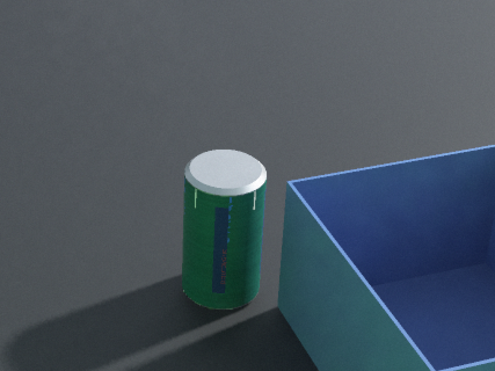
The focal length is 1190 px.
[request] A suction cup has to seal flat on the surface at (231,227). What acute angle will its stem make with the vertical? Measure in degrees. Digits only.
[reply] 90
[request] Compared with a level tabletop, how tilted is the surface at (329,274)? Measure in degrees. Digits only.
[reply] 90
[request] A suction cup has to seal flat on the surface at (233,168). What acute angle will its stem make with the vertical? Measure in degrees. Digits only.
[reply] 0
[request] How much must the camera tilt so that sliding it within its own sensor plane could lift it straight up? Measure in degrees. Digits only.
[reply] 33
